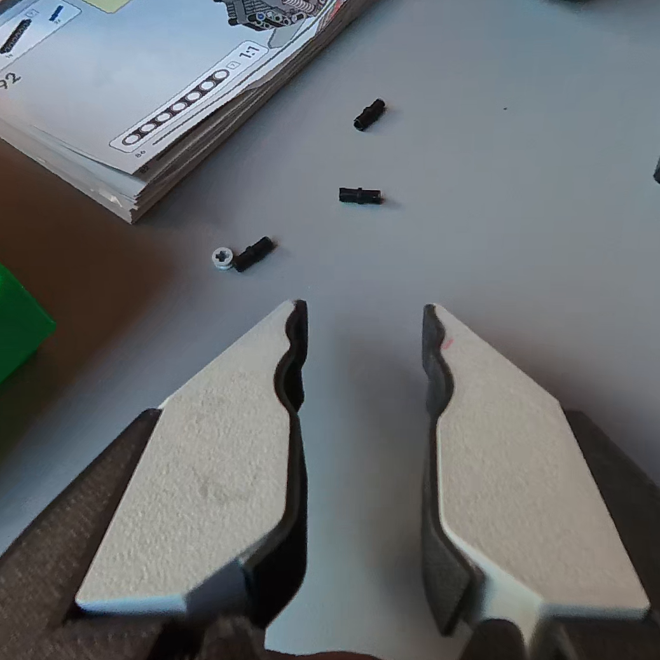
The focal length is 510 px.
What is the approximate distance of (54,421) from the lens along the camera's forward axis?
169 millimetres

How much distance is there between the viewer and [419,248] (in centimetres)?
19.2

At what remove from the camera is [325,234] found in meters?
0.196

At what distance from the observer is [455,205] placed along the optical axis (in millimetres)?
200

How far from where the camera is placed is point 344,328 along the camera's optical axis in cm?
17.9

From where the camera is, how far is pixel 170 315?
0.603 feet

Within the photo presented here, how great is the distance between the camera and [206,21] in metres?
0.238

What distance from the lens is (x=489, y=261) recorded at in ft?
0.620

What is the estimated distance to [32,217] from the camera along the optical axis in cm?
20.3

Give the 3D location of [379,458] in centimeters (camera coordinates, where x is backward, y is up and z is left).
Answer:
(-15.9, -4.1, -1.6)
